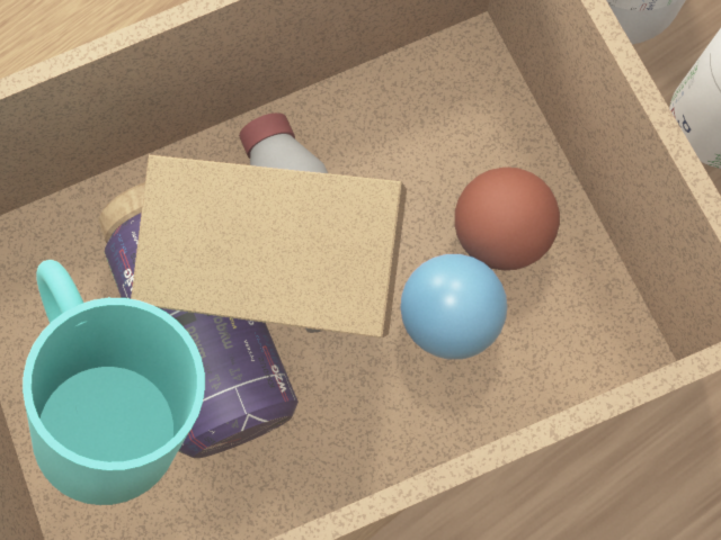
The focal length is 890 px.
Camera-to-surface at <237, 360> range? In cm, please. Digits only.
44.0
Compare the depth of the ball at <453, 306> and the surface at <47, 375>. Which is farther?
ball at <453, 306>
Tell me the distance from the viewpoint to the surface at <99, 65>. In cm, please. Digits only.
43.0
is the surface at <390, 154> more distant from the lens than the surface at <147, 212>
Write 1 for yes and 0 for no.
1
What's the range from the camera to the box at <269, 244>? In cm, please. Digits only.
40.5
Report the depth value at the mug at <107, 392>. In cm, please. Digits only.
43.1
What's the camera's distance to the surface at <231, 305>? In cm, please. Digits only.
40.7
